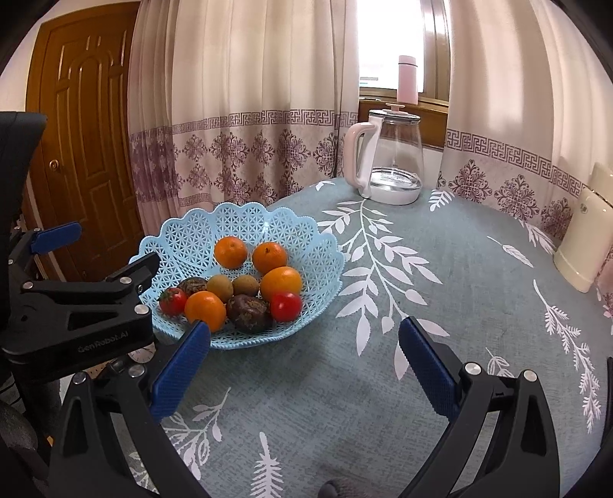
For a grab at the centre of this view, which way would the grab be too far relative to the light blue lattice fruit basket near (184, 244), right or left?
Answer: right
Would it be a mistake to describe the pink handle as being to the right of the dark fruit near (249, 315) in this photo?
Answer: no
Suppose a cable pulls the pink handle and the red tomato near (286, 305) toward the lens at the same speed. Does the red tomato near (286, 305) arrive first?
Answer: yes
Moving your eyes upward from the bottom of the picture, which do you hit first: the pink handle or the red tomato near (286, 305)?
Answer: the red tomato
